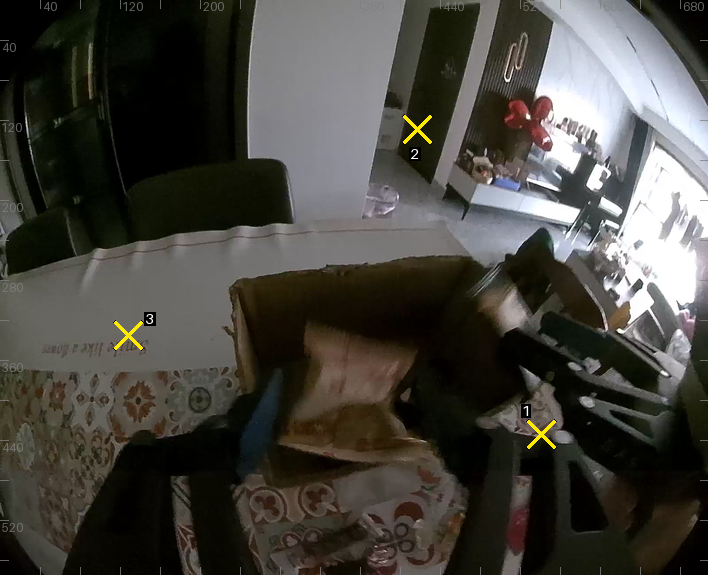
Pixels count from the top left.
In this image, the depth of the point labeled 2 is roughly 2.563 metres.
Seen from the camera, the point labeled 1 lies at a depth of 0.287 metres.
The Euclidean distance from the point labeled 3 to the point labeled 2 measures 3.198 metres.
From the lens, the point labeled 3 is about 0.299 metres away.
